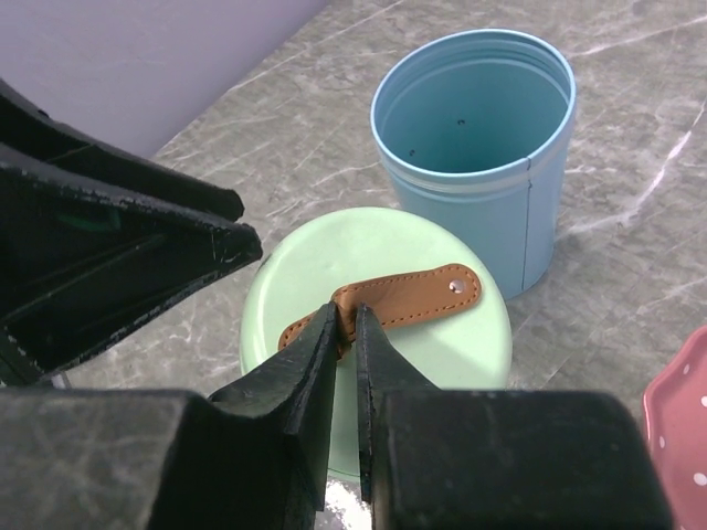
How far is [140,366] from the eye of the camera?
0.40m

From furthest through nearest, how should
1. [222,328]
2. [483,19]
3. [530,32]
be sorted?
[483,19]
[530,32]
[222,328]

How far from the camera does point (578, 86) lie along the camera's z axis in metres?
0.40

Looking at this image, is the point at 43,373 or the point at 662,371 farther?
the point at 662,371

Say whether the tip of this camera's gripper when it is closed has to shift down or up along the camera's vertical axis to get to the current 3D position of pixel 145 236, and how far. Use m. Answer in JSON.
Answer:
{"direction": "up", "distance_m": 0.027}

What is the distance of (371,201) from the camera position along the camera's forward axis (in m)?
0.41

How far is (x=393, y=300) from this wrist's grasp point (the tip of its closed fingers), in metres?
0.02

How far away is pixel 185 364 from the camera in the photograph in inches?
15.28

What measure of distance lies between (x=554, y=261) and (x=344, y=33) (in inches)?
15.62

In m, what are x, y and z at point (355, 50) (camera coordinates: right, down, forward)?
(-0.008, -0.257, 0.523)

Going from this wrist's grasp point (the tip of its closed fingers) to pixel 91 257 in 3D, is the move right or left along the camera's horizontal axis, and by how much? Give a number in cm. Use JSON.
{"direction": "left", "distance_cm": 8.0}

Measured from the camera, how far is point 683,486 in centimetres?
24.1

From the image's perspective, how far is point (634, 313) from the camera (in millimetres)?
298

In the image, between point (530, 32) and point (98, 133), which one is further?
point (98, 133)

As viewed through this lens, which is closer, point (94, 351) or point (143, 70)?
point (94, 351)

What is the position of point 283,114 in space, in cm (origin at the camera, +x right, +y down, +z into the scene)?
(-9.2, -17.4, 50.7)

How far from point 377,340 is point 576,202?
301 mm

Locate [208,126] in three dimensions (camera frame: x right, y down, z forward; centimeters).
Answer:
(-19.2, -17.0, 53.9)

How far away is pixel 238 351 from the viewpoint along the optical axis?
377mm

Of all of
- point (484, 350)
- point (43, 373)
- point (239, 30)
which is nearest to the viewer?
point (43, 373)

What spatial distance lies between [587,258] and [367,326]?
0.26m

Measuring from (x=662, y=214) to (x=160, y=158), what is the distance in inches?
20.99

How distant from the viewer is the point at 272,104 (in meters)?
0.52

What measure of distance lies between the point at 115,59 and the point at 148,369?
0.35 metres

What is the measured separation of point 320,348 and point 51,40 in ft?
1.73

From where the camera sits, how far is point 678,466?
245 millimetres

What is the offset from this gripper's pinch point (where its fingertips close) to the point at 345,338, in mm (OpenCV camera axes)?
(1, 3, -26)
